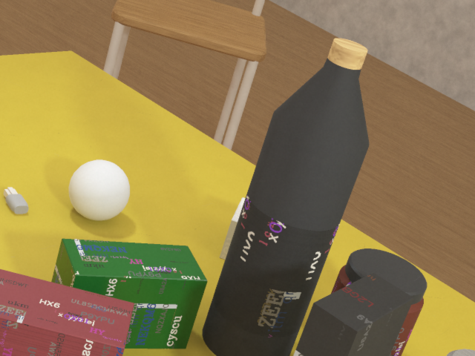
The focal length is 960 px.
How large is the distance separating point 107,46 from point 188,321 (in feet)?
9.760

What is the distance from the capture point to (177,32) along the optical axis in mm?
2595

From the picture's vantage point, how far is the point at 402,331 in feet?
2.979

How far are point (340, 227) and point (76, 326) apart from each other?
54.3 cm

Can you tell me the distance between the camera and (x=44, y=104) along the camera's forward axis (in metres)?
1.298

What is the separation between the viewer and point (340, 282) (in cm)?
91.8

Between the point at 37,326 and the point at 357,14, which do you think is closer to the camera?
the point at 37,326

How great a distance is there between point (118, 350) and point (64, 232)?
0.299 metres

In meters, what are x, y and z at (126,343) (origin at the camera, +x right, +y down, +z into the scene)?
(-0.100, 0.149, 0.859)

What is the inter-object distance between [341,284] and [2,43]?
2.761m

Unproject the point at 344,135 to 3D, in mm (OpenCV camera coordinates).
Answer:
(89, -36, 797)

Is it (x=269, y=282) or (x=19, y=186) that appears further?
(x=19, y=186)

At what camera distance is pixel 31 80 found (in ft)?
4.470

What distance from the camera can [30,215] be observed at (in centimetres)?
102.5

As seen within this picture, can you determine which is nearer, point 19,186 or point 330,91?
point 330,91

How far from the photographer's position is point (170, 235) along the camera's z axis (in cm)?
107.4

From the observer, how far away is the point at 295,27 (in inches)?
190.12

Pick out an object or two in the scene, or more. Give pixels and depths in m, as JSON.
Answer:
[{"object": "plug", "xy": [15, 201], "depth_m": 1.019}, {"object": "ball", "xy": [99, 190], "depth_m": 1.016}]
